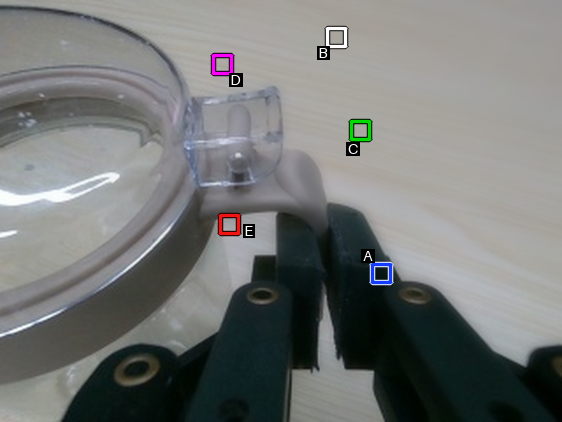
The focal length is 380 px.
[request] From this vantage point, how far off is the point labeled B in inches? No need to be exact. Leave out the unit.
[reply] 12
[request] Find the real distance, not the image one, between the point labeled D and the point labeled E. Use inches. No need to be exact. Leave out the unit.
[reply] 5
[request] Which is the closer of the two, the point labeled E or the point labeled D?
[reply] point labeled E
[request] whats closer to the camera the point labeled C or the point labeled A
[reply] point labeled A
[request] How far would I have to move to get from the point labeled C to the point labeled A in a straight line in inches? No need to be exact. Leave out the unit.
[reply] 7
